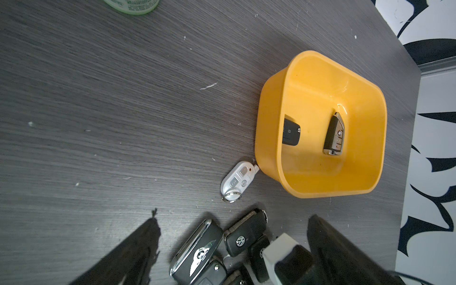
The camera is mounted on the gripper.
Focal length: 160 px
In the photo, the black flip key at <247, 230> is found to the right of the gripper.
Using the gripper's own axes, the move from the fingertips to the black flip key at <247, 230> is 0.022 m to the right, 0.110 m down and 0.075 m forward.
